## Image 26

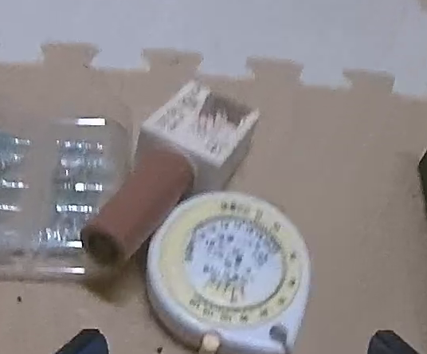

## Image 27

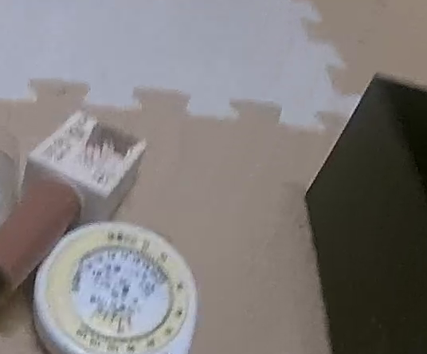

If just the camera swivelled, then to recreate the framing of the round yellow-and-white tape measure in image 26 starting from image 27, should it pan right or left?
left

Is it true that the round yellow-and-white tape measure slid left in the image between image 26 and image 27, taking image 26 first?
yes

